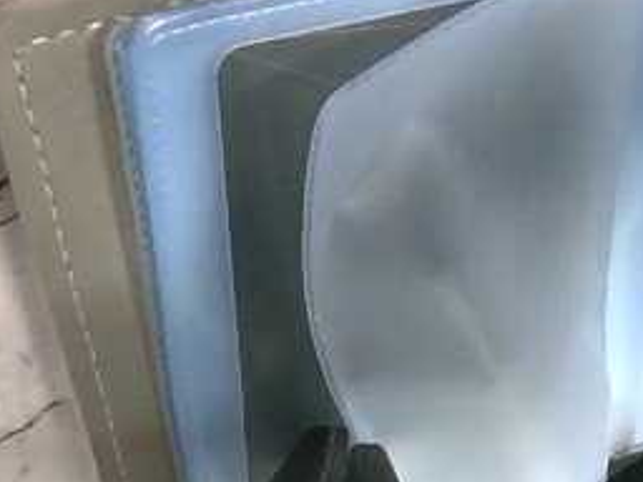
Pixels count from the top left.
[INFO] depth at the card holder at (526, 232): 14.8 cm
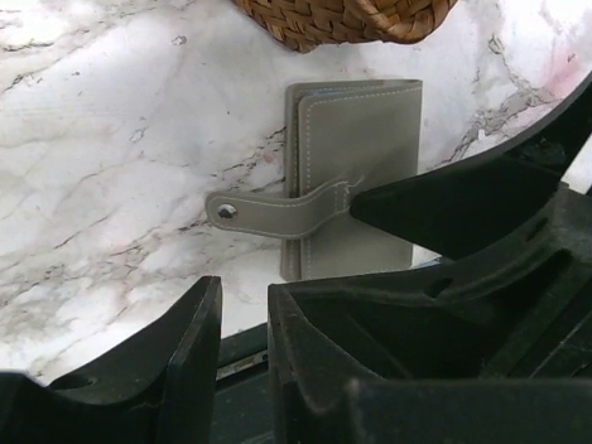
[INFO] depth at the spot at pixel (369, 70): 25.8 cm
